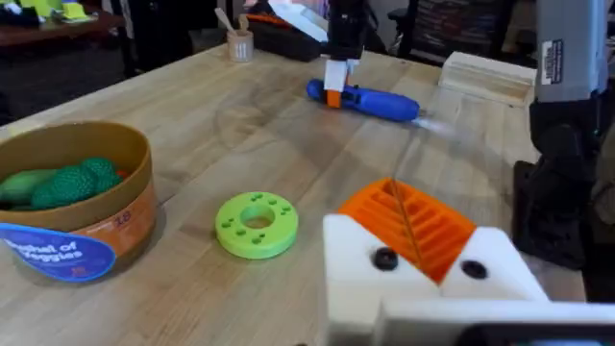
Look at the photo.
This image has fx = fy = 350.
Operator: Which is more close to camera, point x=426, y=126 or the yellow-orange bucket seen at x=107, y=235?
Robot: The yellow-orange bucket seen at x=107, y=235
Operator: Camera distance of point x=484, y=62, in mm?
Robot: Approx. 819 mm
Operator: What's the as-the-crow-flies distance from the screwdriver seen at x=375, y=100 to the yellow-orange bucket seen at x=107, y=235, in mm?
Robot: Approx. 471 mm
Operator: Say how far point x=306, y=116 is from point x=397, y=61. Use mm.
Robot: Approx. 433 mm
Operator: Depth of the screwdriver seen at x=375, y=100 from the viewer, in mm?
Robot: Approx. 618 mm
